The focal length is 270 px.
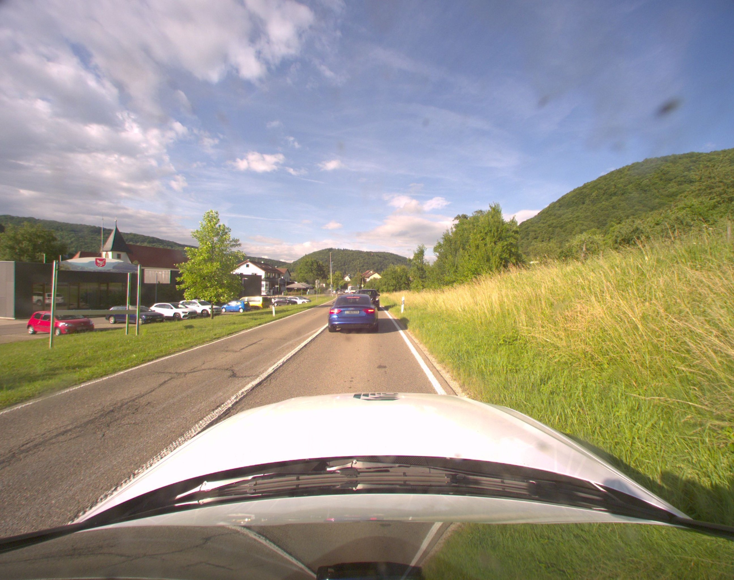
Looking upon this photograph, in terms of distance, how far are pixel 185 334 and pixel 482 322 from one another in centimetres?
1185

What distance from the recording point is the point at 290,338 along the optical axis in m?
8.87

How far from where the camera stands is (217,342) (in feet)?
27.6

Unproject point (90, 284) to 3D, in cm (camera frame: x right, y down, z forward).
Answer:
(-3031, -43, 2959)

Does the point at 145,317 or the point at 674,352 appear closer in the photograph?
the point at 674,352

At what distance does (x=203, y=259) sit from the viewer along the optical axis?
2060 centimetres

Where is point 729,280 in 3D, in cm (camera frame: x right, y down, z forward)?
(581, -13, 447)

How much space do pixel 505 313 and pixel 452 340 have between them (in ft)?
7.09

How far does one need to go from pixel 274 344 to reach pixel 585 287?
8959 mm

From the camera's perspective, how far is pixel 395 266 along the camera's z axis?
2326 inches

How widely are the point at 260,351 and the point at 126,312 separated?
9.41 meters

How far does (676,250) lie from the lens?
266 inches

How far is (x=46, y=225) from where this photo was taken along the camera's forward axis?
183 feet

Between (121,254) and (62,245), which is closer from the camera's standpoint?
(62,245)

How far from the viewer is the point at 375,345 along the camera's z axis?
24.9 ft

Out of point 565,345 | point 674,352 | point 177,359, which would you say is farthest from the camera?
point 177,359

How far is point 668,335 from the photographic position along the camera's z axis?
12.8ft

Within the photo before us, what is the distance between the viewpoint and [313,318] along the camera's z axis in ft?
49.2

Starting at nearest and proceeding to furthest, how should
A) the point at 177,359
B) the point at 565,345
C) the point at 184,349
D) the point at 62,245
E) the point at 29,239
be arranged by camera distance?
1. the point at 565,345
2. the point at 177,359
3. the point at 184,349
4. the point at 29,239
5. the point at 62,245

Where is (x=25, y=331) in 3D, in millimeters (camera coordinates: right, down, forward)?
(-24050, 2924, 19033)

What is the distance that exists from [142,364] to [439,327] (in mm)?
7764

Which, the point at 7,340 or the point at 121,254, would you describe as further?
the point at 121,254

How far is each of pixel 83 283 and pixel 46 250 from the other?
4326 cm
